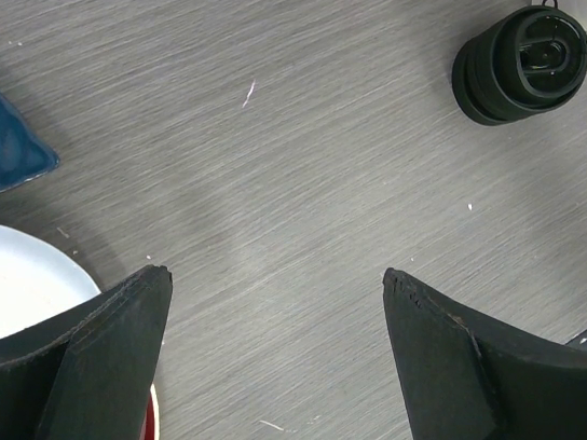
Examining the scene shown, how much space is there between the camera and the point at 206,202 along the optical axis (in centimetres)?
35.2

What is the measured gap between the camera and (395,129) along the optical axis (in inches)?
15.52

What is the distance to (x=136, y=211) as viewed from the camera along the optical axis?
338mm

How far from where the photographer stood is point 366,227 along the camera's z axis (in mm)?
392

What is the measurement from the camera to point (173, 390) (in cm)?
35.4

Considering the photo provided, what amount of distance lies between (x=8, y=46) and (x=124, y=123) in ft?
0.318

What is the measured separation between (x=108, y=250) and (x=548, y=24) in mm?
402

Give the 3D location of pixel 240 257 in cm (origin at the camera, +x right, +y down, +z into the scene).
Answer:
(-4.6, 3.2, 36.3)

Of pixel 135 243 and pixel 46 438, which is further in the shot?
pixel 135 243

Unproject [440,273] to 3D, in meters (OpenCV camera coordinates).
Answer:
(0.144, 0.052, 0.416)

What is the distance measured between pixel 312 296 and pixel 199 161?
0.154m

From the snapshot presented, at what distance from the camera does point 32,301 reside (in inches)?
12.04

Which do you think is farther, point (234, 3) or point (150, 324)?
point (234, 3)

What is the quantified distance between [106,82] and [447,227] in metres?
0.330

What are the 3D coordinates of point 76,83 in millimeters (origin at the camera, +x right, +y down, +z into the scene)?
(-168, -105, 320)

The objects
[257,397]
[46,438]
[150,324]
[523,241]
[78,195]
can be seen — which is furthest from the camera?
[523,241]

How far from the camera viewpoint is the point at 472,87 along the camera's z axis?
38.5 cm

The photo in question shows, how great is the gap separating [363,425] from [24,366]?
1.305ft

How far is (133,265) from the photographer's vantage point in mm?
340

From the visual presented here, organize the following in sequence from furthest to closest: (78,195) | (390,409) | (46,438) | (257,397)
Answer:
(390,409), (257,397), (78,195), (46,438)

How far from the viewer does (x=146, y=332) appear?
119mm

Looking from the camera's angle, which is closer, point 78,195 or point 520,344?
point 520,344

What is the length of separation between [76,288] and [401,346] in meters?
0.251
